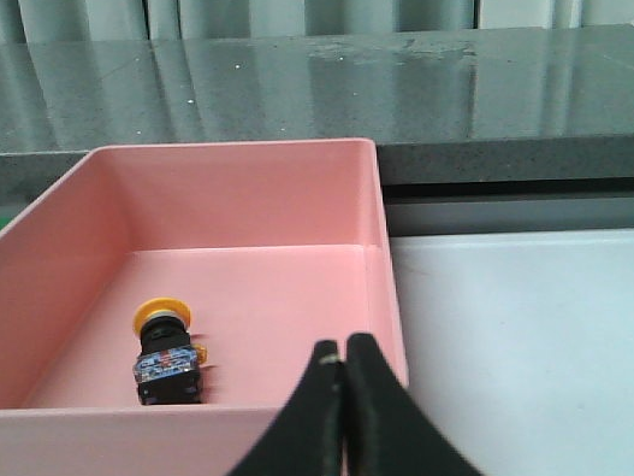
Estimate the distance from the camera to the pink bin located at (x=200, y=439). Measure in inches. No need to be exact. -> 9 in
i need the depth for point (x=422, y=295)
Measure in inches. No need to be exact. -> 18 in
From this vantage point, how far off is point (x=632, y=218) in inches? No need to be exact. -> 22 in
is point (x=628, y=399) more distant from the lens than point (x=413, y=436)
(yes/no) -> Yes
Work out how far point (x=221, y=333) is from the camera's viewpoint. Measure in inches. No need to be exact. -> 17 in
